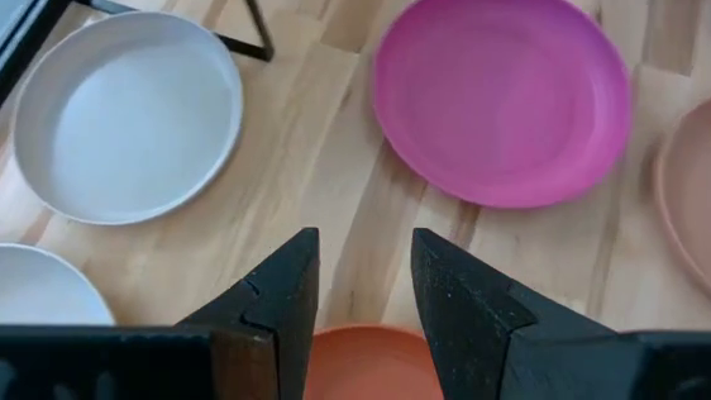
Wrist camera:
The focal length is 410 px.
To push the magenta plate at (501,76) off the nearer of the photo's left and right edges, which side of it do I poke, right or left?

left

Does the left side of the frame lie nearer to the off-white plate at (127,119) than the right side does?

yes

